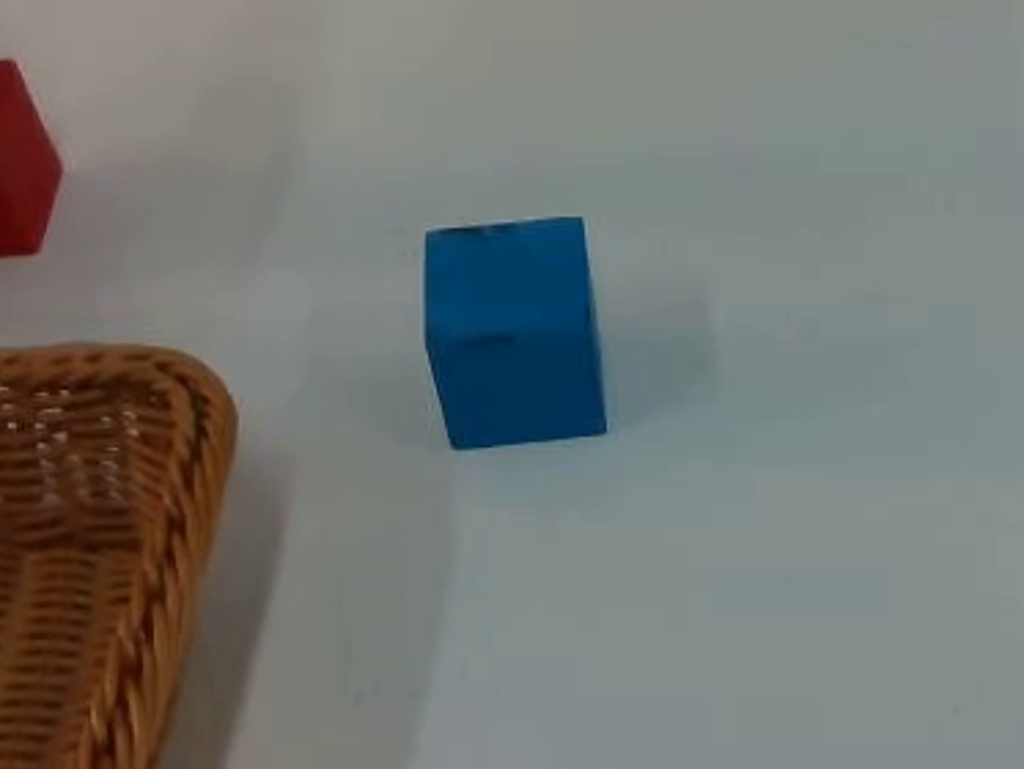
How broad is the blue cube?
A: 31 centimeters
B: 5 centimeters
C: 17 centimeters
D: 9 centimeters
B

Estimate how far from the lens the blue cube is.
A: 50 centimeters
B: 27 centimeters
A

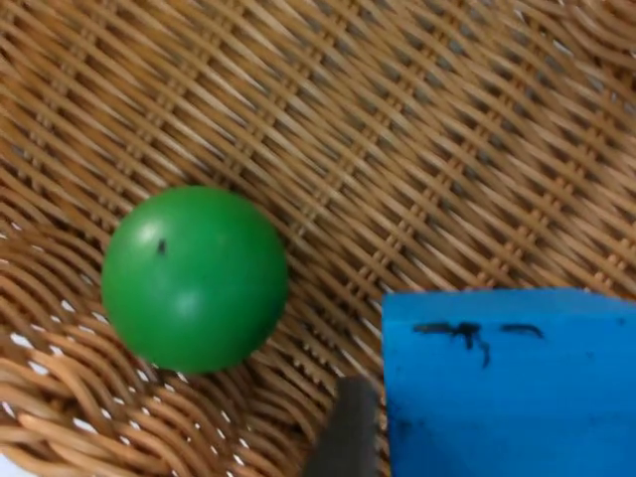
How broad is the green ball?
A: 4 centimeters
B: 24 centimeters
C: 14 centimeters
D: 8 centimeters
A

Estimate how far from the lens the green ball is.
A: 13 centimeters
B: 20 centimeters
C: 30 centimeters
A

